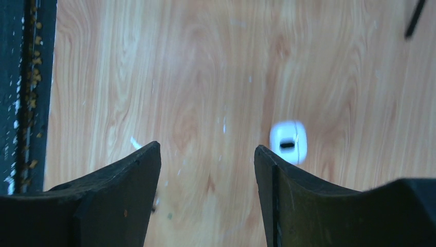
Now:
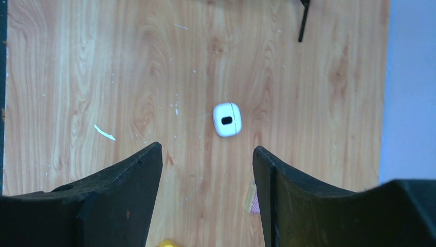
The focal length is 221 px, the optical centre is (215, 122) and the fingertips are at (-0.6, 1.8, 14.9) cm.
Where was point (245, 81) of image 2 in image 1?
[317, 93]
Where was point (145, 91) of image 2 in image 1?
[189, 102]
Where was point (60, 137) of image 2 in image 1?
[97, 149]
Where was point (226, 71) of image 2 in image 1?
[293, 79]
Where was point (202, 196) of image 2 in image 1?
[247, 232]
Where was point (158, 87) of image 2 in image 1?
[203, 98]
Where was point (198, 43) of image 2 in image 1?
[257, 44]
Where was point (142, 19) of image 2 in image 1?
[190, 16]
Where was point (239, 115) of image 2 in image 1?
[305, 137]
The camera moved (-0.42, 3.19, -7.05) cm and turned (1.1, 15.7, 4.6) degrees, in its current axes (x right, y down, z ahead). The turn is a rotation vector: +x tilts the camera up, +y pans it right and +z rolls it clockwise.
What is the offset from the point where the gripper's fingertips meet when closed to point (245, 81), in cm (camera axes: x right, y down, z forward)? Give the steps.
Match in image 1: (317, 93)
Lens distortion: small
With the camera's turn undone = (317, 93) rotated by (-1.1, -15.7, -4.6) degrees = (248, 94)
Disparity in y = 94 - 81 = 13 px
Pixels from centre = 94 - 122 = -28 px
Depth = (focal length * move down - pixels from centre * move ahead) / disparity = (221 * 3.19 - (-28) * (-7.05)) / 13 = (704.99 - 197.4) / 13 = 507.59 / 13 = 39.0 cm
Right of the camera = (x - centre x) * depth / focal length = (245 - 215) * 39.0 / 221 = 5.3 cm
Down from the camera = (y - centre y) * depth / focal length = (81 - 122) * 39.0 / 221 = -7.2 cm
From the fingertips = (right, down, depth) - fingertips = (5.3, -7.2, 39.0) - (-0.6, 1.8, 14.9) = (5.9, -9.0, 24.1) cm
Would closing now pinch that exact spot? no
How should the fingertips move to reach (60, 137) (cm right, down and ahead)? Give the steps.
Match in image 1: (97, 149)
Lens distortion: small
With the camera's turn undone = (97, 149) rotated by (-1.1, -15.7, -4.6) degrees = (6, 174)
Disparity in x = 6 - 60 = -54 px
Pixels from centre = 6 - 215 = -209 px
Depth = (focal length * move right - pixels from centre * move ahead) / disparity = (221 * (-0.42) - (-209) * (-7.05)) / (-54) = (-92.82 - 1473.45) / (-54) = -1566.27 / (-54) = 29.0 cm
Right of the camera: about -20.6 cm
Down from the camera: about 2.0 cm
From the fingertips = (right, down, depth) - fingertips = (-20.6, 2.0, 29.0) - (-0.6, 1.8, 14.9) = (-20.0, 0.2, 14.1) cm
Would closing now pinch that exact spot? no
